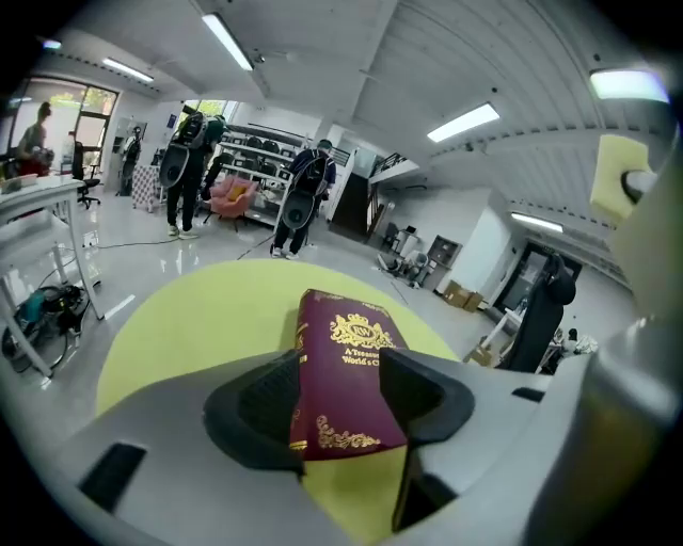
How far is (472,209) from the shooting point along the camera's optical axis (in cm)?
285.6

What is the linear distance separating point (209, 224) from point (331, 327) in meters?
2.865

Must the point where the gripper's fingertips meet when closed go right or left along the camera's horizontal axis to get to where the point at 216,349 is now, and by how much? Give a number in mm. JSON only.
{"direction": "left", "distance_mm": 151}

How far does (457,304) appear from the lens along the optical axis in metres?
3.099

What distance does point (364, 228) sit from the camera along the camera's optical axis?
19.319 feet

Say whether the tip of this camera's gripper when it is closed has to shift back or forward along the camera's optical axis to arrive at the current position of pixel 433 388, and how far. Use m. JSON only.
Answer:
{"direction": "back", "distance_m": 0.051}

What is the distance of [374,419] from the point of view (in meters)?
0.109

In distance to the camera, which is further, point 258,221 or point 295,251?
point 258,221

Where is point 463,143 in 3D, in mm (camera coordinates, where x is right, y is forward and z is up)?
(2035, 1826, 2133)

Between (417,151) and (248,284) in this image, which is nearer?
(248,284)

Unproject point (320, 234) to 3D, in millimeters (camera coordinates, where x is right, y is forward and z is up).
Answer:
(-448, 3543, 857)

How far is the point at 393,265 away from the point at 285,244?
230.2 cm

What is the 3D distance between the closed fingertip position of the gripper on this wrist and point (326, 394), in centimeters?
5.8

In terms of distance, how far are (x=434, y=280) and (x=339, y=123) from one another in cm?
400.8

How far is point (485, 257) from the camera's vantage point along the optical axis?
3.049 meters

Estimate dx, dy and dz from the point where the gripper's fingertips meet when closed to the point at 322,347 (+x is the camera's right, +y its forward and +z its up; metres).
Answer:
(-0.027, 0.055, -0.029)

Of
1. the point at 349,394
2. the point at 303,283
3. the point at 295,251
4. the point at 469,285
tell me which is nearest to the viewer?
the point at 349,394

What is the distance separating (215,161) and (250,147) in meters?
0.664

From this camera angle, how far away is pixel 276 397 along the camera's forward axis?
72 millimetres

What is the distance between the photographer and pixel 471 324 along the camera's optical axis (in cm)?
251.8

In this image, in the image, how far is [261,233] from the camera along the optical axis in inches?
101.69

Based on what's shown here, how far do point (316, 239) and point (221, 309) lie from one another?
339.3 centimetres

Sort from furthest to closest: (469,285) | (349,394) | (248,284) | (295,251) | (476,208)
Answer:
1. (469,285)
2. (476,208)
3. (295,251)
4. (248,284)
5. (349,394)

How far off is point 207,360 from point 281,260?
29.5cm

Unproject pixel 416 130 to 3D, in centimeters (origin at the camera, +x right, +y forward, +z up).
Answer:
(137.4, 217.2, 255.9)

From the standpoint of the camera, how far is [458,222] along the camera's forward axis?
320.0 centimetres
